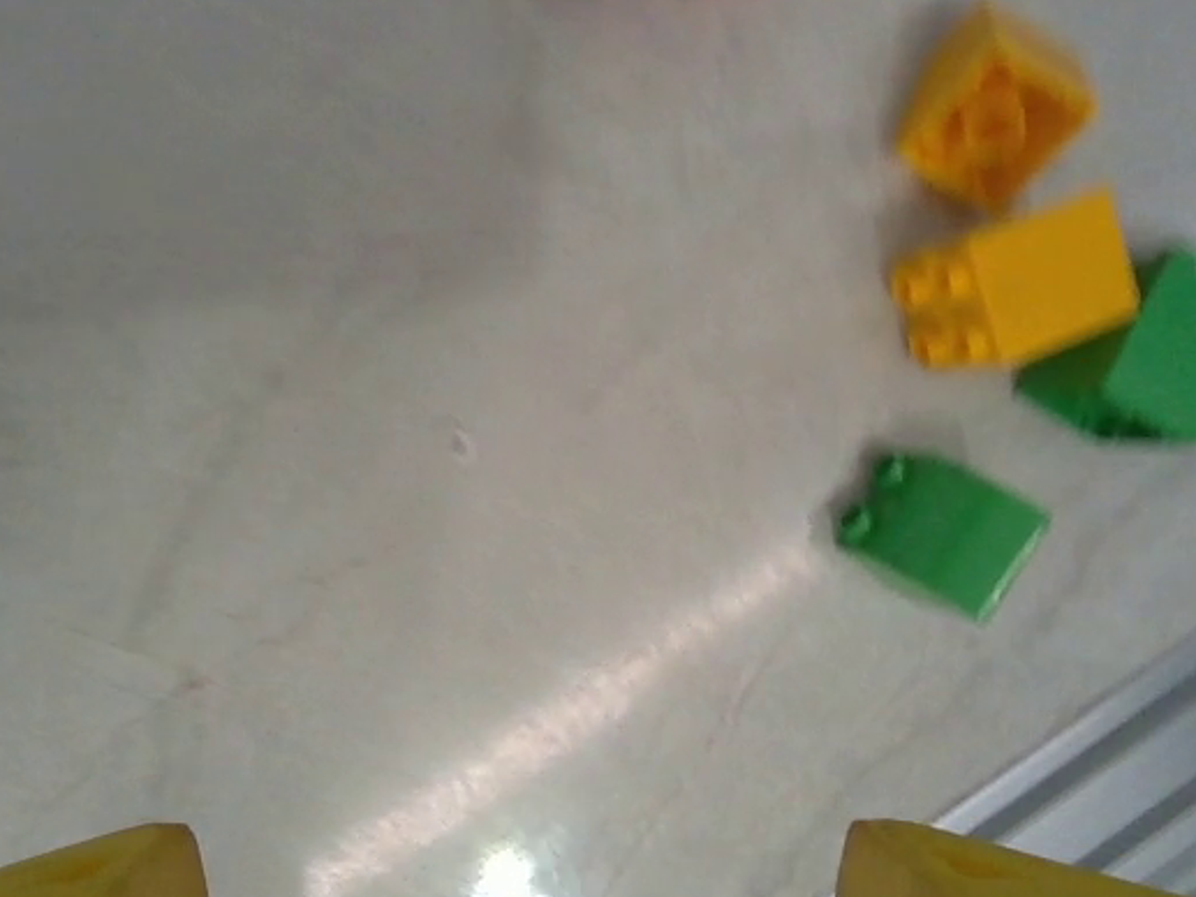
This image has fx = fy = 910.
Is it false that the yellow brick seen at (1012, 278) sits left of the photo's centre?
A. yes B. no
A
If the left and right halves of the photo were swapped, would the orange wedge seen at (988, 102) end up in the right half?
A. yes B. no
B
